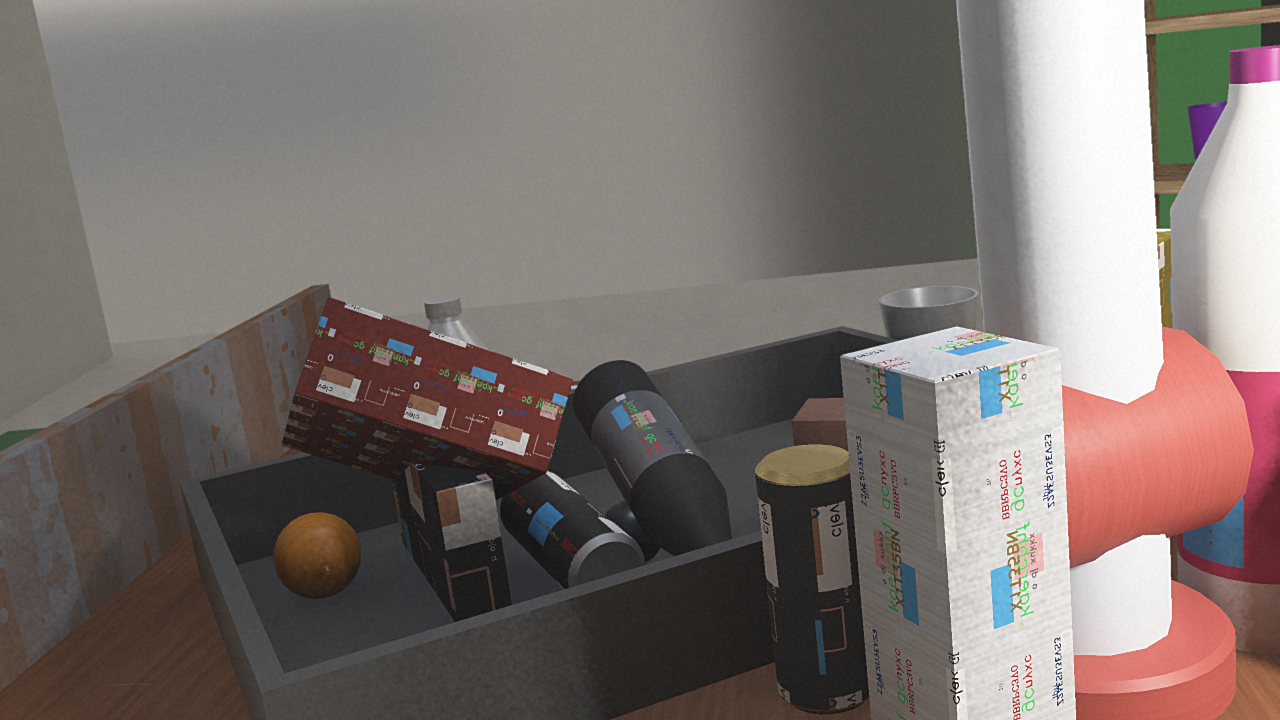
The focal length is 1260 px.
The can seen at <813, 578> is at a depth of 25.2 inches.
Seen from the camera, the box seen at <454, 536> lies at a depth of 31.5 inches.
As the crow flies, the can seen at <813, 578> to the bottle seen at <652, 459> is 8.1 inches.
Of the spot at <1127, 281> and the bottle seen at <652, 459>, nearest the camera position is the spot at <1127, 281>.
Between the spot at <850, 293> and the spot at <391, 572>, the nearer to the camera turns out to be the spot at <391, 572>.
The depth at the spot at <585, 364> is 167.0 inches.
Looking at the spot at <650, 425> and the spot at <1214, 586>, the one further back is the spot at <650, 425>.
The range from the camera to the spot at <601, 430> is 34.3 inches.
